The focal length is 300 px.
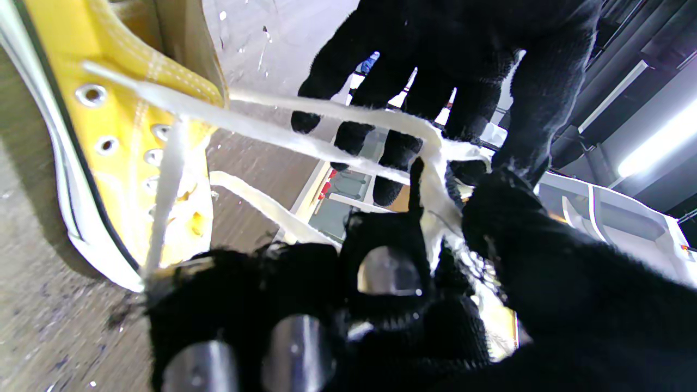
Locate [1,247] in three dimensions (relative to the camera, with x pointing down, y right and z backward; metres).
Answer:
(0.021, -0.154, -0.130)

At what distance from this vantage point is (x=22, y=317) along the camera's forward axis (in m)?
0.151

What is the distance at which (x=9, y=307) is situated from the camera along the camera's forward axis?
14.3 cm

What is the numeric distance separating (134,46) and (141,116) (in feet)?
0.095

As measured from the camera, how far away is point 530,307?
60 millimetres

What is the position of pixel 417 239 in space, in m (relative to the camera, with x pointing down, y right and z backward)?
(0.009, 0.017, -0.071)

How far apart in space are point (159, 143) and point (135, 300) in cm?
17.9

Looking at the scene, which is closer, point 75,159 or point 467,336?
point 467,336

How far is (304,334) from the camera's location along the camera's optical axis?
60 millimetres

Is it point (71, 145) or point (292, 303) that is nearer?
point (292, 303)

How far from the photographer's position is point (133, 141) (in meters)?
0.122

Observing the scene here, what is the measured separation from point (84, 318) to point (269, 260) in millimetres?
207

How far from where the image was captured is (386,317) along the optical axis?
0.065m

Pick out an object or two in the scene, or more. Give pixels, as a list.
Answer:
- crossing strands (435, 163)

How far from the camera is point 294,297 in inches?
2.56

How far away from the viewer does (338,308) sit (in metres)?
0.067

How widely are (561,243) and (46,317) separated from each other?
245 mm

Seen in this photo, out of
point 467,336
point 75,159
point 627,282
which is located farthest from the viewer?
point 75,159
